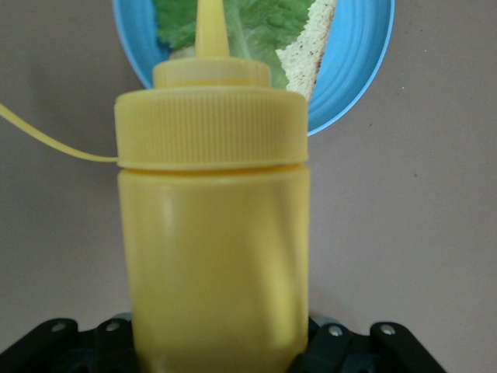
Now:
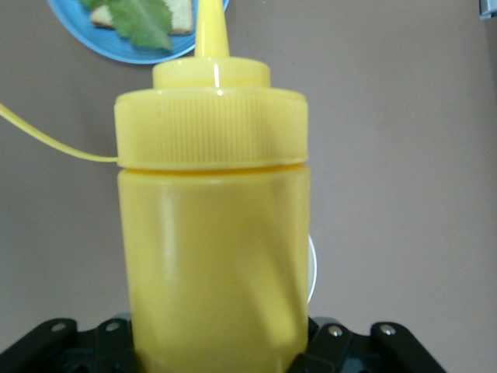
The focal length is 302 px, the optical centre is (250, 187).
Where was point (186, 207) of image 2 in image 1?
moved
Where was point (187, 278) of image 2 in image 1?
moved
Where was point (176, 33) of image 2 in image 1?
hidden
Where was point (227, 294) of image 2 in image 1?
moved
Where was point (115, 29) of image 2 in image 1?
hidden
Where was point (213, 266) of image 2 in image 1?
moved
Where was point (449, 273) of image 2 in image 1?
out of view
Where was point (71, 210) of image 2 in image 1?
[72, 307]
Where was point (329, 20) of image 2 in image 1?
[474, 134]
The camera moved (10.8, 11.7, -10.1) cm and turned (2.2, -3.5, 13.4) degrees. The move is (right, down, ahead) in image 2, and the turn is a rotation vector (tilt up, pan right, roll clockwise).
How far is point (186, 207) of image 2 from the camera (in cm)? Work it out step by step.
Match in image 1: it moved, so can't triangulate
Depth by eye ≈ 7.3 cm
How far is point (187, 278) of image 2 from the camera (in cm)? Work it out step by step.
Match in image 1: it moved, so can't triangulate
Depth by eye ≈ 7.6 cm
